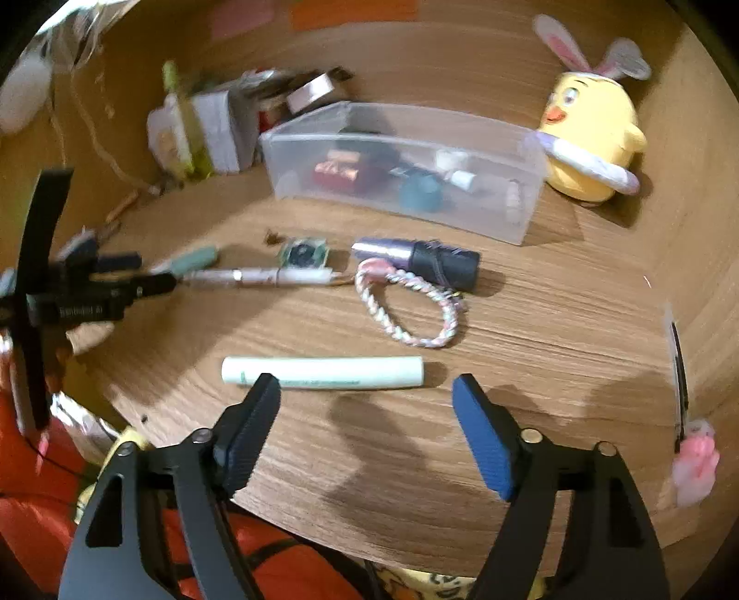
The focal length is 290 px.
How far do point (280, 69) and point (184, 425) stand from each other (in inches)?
21.22

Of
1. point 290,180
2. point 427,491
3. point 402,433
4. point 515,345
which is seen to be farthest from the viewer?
point 290,180

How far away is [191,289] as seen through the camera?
0.207m

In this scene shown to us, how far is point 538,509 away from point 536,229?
259mm

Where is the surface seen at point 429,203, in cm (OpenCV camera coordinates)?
(5.5, -8.8, 22.7)

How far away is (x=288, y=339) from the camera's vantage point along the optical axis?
0.170 m

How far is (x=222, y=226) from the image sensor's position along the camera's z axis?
268mm

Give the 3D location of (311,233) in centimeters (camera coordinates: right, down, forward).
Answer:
(-4.6, -6.4, 24.2)

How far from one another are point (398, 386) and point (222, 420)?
88 millimetres

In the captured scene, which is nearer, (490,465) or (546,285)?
(490,465)

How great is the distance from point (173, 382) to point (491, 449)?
0.181 metres

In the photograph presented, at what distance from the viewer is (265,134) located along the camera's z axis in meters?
0.232

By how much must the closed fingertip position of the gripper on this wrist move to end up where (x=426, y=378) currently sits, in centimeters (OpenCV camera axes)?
(3.2, 0.2, 1.8)

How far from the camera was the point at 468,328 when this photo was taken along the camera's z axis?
0.167 m

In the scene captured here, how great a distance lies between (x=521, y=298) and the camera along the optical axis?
0.179m

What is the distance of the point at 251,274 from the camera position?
0.197 m

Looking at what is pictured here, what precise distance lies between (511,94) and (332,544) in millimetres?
523

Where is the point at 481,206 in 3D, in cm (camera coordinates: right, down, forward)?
(9.4, -8.1, 20.6)

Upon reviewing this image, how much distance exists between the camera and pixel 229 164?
0.360 m

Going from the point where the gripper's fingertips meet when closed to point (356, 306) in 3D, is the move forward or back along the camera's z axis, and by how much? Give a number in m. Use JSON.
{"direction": "forward", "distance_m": 0.055}

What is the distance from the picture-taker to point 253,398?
9.0 cm

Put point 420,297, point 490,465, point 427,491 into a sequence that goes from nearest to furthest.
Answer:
point 490,465, point 427,491, point 420,297

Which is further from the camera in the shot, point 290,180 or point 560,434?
point 290,180

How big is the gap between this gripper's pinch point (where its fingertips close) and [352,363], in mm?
16

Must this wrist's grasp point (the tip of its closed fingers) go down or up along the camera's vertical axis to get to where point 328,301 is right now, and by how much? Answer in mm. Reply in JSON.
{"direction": "up", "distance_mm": 40}

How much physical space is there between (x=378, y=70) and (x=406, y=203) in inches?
11.66

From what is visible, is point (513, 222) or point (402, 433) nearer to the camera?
point (402, 433)
